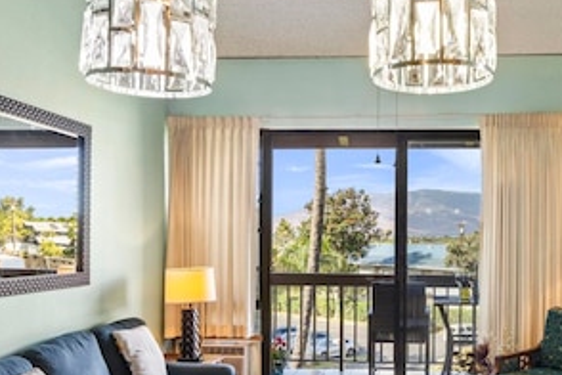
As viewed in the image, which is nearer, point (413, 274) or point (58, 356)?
point (58, 356)

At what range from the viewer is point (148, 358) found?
403 centimetres

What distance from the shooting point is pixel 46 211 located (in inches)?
148

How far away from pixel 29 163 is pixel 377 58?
2.95 meters

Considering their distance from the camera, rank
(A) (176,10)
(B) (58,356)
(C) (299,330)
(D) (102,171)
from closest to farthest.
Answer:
(A) (176,10)
(B) (58,356)
(D) (102,171)
(C) (299,330)

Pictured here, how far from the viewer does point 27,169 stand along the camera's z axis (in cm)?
362

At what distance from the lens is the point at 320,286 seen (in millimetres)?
5025

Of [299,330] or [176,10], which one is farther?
[299,330]

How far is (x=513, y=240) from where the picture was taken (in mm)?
4527

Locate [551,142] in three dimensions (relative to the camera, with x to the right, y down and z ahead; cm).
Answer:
(218, -37, 453)

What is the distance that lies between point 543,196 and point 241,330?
2710 mm

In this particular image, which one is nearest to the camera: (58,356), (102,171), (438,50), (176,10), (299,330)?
(438,50)

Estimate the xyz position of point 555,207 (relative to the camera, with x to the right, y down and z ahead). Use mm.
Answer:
(2205, 154, 4474)

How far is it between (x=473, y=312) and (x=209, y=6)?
4.08 m

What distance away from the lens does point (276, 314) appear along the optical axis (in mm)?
5169

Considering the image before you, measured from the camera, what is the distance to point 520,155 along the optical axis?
4.57m

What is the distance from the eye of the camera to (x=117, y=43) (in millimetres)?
1292

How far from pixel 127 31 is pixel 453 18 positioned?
2.15 feet

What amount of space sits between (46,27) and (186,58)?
280cm

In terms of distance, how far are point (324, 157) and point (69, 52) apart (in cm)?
204

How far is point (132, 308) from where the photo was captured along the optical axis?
4.72 metres

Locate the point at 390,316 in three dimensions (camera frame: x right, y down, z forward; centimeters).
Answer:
(93, 108, 485)

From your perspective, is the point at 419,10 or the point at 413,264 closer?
the point at 419,10
